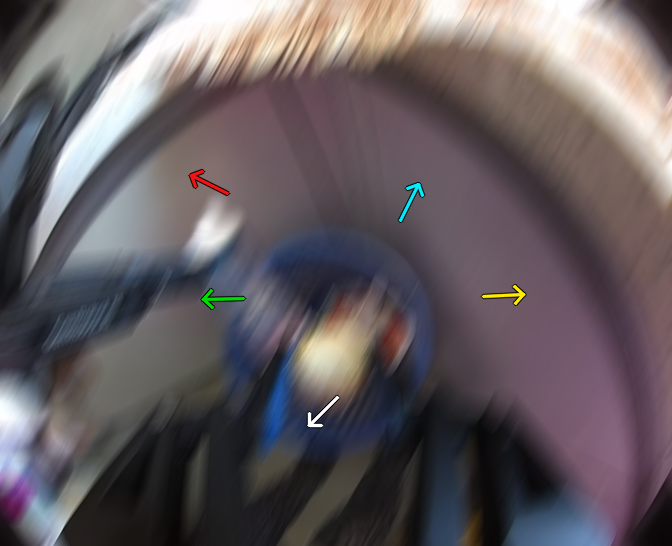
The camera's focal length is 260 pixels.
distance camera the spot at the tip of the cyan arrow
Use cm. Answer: about 20.1 centimeters
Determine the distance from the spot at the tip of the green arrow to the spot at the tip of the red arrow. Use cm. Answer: about 23.8 centimeters
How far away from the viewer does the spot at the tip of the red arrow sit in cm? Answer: about 20.7 centimeters
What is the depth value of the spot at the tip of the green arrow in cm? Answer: about 38.9 centimeters
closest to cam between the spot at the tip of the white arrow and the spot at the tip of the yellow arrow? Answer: the spot at the tip of the yellow arrow
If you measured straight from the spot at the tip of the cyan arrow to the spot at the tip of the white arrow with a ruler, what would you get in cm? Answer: about 30.5 centimeters
